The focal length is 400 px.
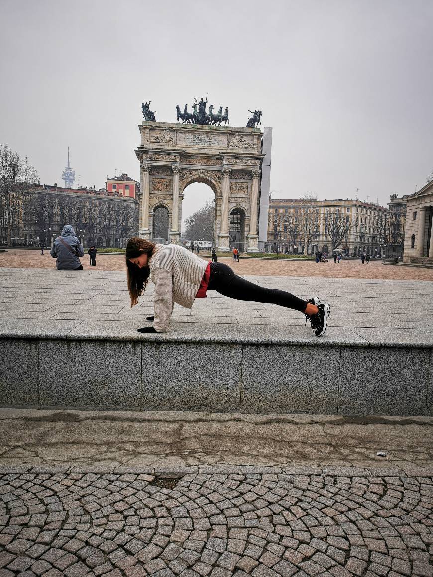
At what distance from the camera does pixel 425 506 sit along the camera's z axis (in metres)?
2.74

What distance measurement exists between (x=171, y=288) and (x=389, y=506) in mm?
2767

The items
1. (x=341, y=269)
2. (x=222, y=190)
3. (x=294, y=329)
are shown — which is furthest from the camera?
(x=222, y=190)

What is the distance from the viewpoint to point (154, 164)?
5209cm

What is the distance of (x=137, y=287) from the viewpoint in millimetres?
4727

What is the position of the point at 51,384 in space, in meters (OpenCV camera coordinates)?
(-1.78, 1.03, 4.36)

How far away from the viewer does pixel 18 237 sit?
3063 inches

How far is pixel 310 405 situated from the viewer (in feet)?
14.5

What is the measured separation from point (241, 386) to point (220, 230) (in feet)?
165

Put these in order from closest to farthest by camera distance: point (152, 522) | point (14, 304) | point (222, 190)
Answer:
1. point (152, 522)
2. point (14, 304)
3. point (222, 190)

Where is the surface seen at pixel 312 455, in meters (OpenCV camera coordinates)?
(0.83, 1.46, 3.52)

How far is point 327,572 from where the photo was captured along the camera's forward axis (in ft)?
7.13

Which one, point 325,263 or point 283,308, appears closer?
point 283,308

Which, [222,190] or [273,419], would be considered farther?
[222,190]

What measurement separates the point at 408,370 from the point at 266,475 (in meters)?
2.23

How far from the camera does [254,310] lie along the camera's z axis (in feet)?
21.1

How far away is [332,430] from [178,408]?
161 centimetres

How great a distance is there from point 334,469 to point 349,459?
12.1 inches

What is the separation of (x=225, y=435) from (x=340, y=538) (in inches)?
61.9

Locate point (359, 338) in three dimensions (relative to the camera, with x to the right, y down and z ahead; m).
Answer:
(1.61, 0.56, 4.56)

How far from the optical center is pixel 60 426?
156 inches

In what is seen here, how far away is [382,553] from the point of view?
7.57 ft

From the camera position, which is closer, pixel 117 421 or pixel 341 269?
pixel 117 421
